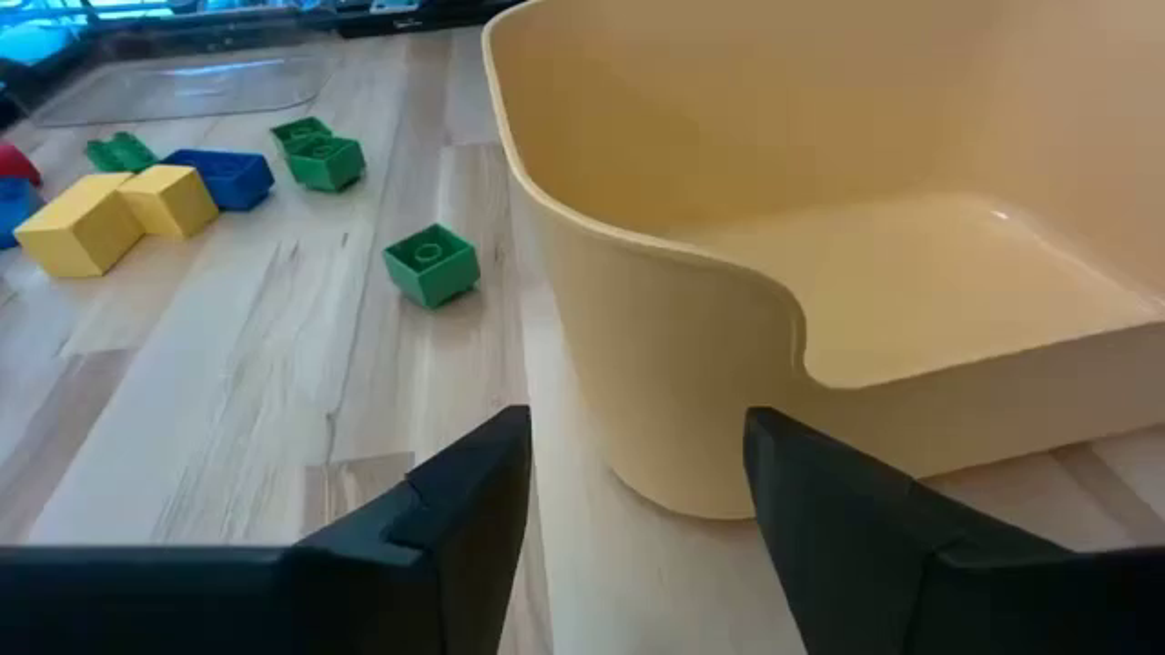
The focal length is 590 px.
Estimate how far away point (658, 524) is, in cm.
17.5
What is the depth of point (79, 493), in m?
0.192
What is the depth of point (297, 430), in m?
0.206
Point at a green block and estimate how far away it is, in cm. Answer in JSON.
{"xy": [430, 261], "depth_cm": 25.1}
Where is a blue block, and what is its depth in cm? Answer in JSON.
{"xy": [232, 171], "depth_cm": 32.4}
